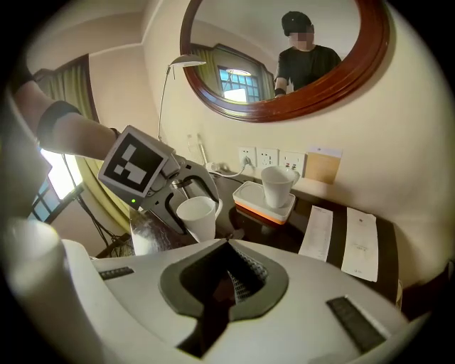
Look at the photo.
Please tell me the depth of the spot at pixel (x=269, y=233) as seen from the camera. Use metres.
About 0.263 metres
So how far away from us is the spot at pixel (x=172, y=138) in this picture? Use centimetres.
About 94.1 centimetres
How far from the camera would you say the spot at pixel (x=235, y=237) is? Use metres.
About 0.275 metres
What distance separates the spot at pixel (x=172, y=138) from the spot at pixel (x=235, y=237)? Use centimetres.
About 105.9 centimetres
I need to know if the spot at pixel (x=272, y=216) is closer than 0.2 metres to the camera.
No
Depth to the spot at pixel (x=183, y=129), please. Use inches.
About 28.5 inches
